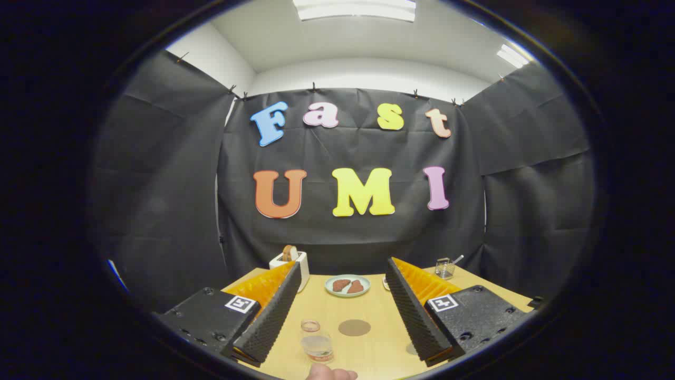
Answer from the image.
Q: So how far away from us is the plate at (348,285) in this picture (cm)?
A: 66.1 cm
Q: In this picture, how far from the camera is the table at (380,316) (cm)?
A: 41.9 cm
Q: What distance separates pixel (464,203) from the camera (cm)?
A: 97.2 cm
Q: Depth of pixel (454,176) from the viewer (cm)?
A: 100.7 cm
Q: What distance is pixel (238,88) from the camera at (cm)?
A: 99.4 cm
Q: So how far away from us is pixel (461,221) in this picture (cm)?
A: 95.1 cm
